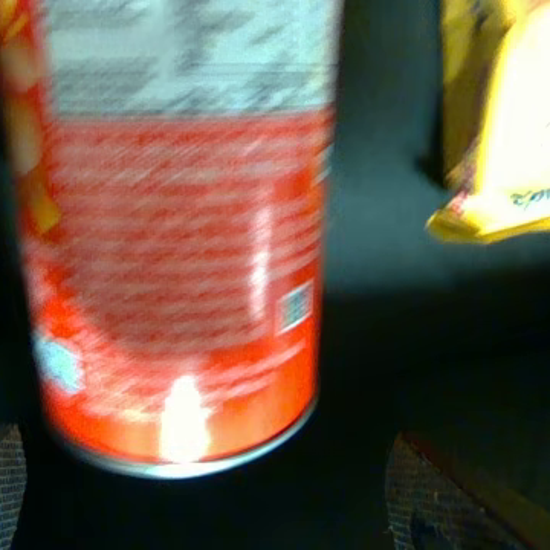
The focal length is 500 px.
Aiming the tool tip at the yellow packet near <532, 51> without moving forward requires 0.081 metres right and 0.069 metres up.
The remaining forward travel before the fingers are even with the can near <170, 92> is 0.008 metres.
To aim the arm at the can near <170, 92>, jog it 0.004 metres left and 0.064 metres up.
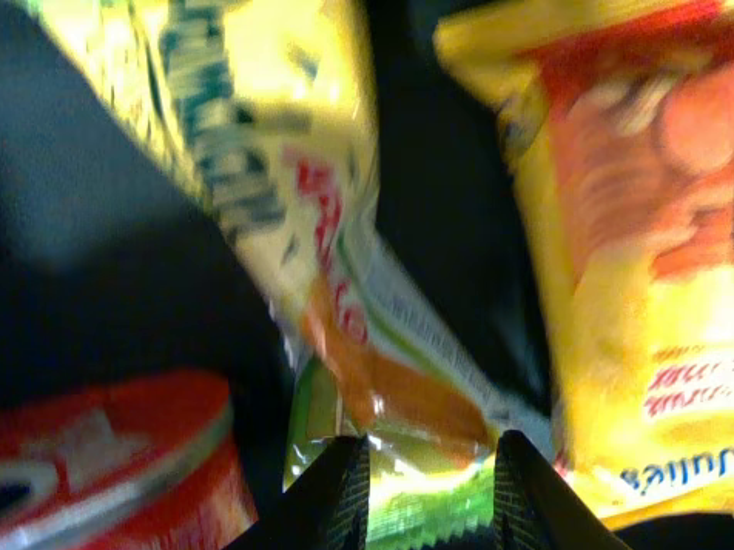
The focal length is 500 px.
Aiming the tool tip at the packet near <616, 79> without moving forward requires 0.034 metres right and 0.065 metres up.
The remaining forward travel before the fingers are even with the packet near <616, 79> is 0.026 metres.
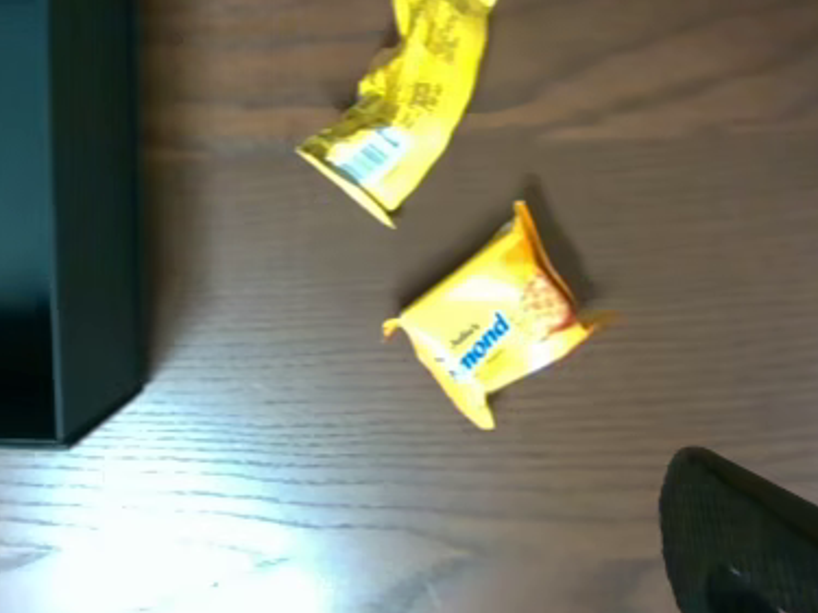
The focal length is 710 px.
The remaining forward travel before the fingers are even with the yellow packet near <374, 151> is 0.187 metres.
